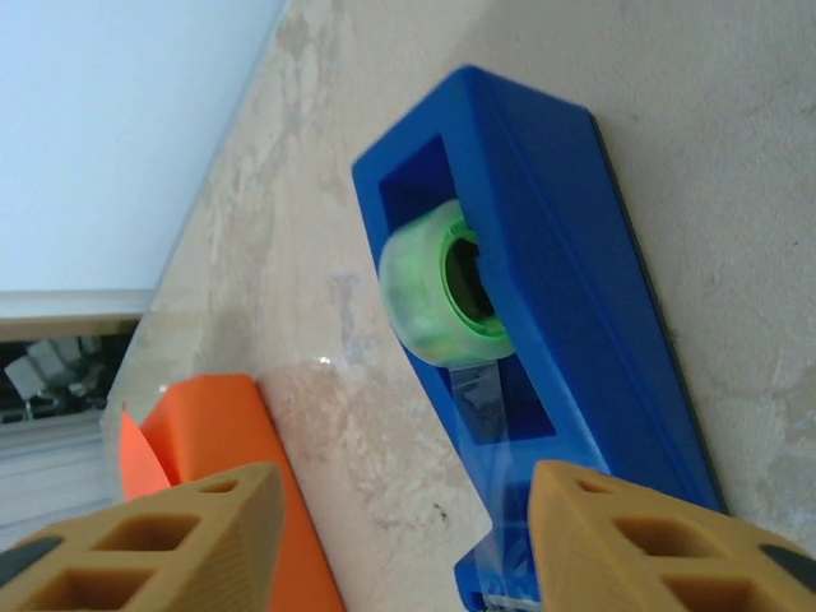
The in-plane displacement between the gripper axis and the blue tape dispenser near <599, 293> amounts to 5.3 centimetres right and 1.2 centimetres up.
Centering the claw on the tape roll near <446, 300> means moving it 0.9 centimetres right and 1.5 centimetres up.
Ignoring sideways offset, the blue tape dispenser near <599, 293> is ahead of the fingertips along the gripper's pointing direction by 5.9 centimetres.
